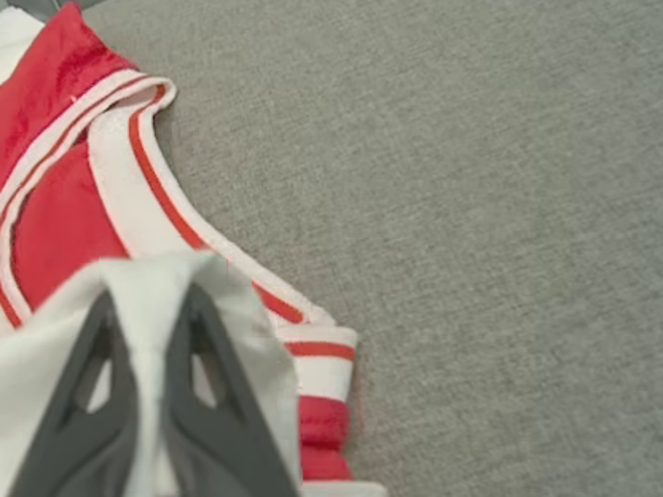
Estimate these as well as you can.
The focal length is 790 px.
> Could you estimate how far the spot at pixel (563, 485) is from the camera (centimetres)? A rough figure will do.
The spot at pixel (563, 485) sits about 16 cm away.
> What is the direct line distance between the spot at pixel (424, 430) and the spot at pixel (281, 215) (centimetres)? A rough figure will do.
approx 7 cm
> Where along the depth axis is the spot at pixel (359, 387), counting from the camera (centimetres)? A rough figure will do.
Roughly 18 cm.
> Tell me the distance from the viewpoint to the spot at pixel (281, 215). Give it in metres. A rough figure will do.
Approximately 0.22 m.
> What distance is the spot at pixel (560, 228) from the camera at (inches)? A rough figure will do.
Maybe 8 in.
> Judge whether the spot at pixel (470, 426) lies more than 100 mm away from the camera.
yes
